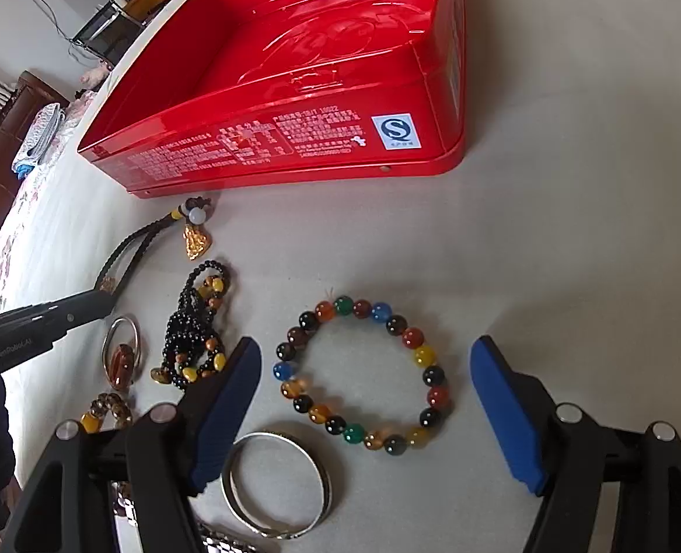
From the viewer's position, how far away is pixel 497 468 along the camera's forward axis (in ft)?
0.333

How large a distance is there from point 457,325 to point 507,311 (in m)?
0.019

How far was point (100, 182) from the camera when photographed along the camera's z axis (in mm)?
301

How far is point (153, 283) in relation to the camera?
203mm

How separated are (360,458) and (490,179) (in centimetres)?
12.4

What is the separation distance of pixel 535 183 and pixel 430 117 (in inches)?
2.10

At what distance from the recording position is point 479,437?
10.8cm

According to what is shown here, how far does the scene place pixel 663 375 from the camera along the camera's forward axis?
84mm

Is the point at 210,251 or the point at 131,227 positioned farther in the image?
the point at 131,227

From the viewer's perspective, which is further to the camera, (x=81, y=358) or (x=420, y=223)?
(x=81, y=358)

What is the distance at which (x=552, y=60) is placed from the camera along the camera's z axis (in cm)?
14.4

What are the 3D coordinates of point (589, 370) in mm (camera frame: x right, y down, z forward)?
(85, 34, 99)

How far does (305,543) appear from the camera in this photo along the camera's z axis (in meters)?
0.116

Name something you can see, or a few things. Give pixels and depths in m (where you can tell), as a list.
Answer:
- black bead string (195, 326)
- multicoloured bead bracelet (364, 373)
- silver bangle (277, 484)
- brown stone (121, 354): 0.183 m

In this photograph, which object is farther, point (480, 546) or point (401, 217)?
point (401, 217)

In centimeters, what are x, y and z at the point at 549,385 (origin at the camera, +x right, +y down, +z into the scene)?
(7.1, 3.9, 10.4)

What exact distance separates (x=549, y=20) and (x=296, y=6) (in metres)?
0.236

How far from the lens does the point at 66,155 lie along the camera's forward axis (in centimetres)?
42.5
